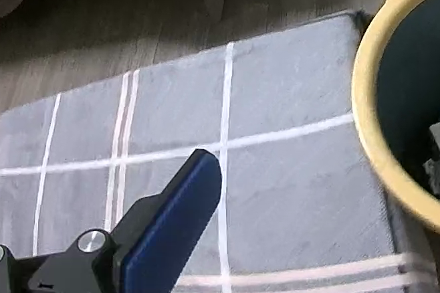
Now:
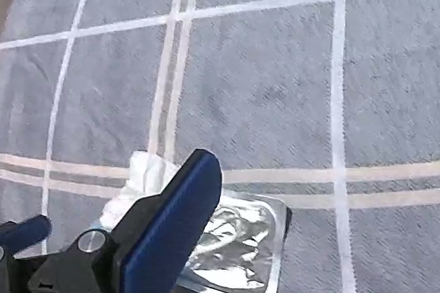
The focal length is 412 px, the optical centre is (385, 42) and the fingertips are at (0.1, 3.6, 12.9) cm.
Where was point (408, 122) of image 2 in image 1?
[269, 243]
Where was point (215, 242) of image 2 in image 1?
out of view
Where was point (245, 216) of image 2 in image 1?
out of view
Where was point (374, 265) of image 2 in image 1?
out of view
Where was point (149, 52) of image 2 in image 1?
[99, 188]
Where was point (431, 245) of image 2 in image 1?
out of view
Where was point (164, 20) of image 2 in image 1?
[107, 163]
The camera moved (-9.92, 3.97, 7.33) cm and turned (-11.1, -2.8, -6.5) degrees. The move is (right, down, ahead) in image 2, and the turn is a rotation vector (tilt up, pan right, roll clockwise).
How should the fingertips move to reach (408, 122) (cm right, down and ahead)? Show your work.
Same point in image 1: (269, 243)
Lens distortion: too large to triangulate
Depth by eye ≈ 22.9 cm
Right of the camera = (x − centre x) × depth ÷ focal length = (408 − 385) × 22.9 ÷ 412 = 1.3 cm
Down from the camera = (y − centre y) × depth ÷ focal length = (122 − 42) × 22.9 ÷ 412 = 4.4 cm
From the fingertips = (right, down, depth) − fingertips = (1.3, 4.4, 22.9) − (0.1, 3.6, 12.9) = (1.2, 0.8, 10.0) cm
Between the fingers? no
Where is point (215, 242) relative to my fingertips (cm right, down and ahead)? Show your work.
Same point in image 1: out of view, so can't triangulate
Depth by eye ≈ 19.9 cm
Right of the camera ≈ -9.6 cm
Down from the camera ≈ 11.4 cm
From the fingertips = (right, down, depth) − fingertips = (-9.6, 11.4, 19.9) − (0.1, 3.6, 12.9) = (-9.7, 7.8, 7.0) cm
Between the fingers? no
